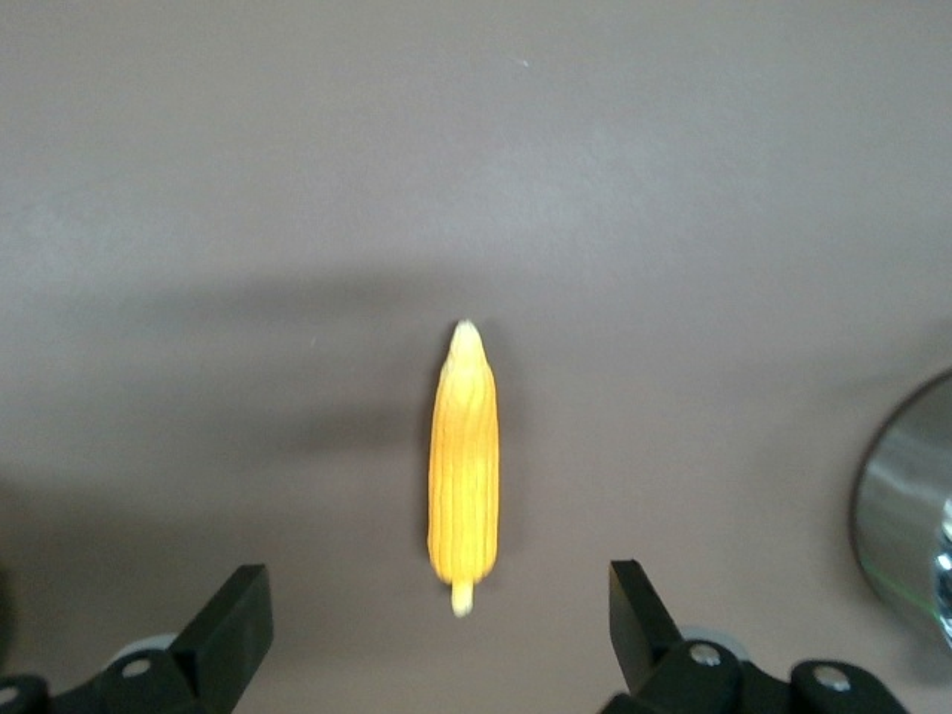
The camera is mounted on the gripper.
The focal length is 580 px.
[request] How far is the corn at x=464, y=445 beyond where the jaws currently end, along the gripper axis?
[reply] 0.208m.
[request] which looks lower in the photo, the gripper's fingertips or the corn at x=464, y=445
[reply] The gripper's fingertips.
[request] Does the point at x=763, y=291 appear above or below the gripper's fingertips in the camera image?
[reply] Above.
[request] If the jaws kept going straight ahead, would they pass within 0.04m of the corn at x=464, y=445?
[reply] yes
